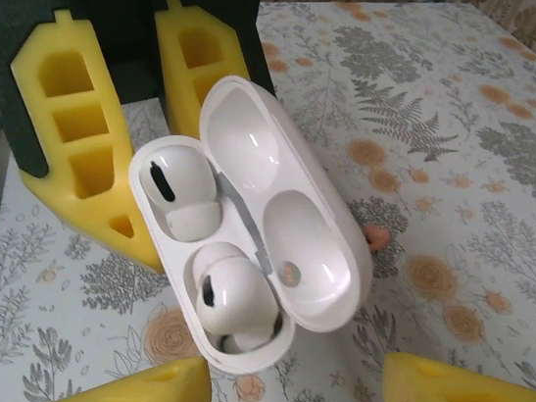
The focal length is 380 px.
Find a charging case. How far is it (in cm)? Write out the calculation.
Location: (286, 216)
Edges: (164, 266), (327, 177)
Size in the image = sqrt((327 - 164)**2 + (266 - 177)**2) = 186 px
Real size ~ 4.0 cm
Depth = focal length * real size / size in the image = 380 * 4.0 / 186 = 8.2 cm
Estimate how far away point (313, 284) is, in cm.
7.7
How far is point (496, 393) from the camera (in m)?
0.070
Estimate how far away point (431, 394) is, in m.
0.069
